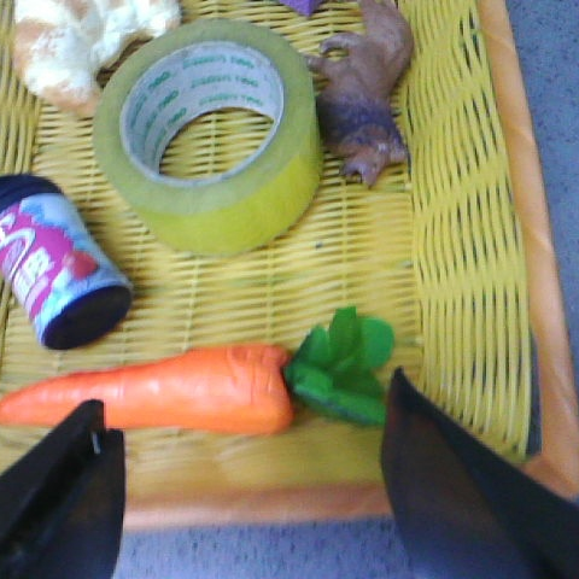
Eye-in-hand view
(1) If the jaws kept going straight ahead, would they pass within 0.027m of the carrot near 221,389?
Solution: No.
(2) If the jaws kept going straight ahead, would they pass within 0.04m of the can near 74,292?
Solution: No.
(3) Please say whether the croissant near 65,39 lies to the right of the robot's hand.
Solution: No.
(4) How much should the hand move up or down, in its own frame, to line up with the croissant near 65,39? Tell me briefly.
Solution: The gripper should go 7.7cm up.
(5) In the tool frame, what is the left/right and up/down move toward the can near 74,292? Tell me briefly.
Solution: It's 7.6cm left and 2.8cm down in the gripper's frame.
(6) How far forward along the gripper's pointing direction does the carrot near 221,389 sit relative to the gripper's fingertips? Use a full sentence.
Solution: The forward distance from the fingertips along the gripper's axis to the carrot near 221,389 is 11.7cm.
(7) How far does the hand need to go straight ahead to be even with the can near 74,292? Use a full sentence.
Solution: Projected onto the approach axis, the distance from the fingertips to the can near 74,292 comes to 14.4cm.
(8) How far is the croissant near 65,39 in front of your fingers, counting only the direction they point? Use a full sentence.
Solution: Along the tool axis, the croissant near 65,39 sits beyond the tool tip by 25.5cm.
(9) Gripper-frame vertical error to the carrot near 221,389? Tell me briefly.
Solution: It's 6.0cm down.
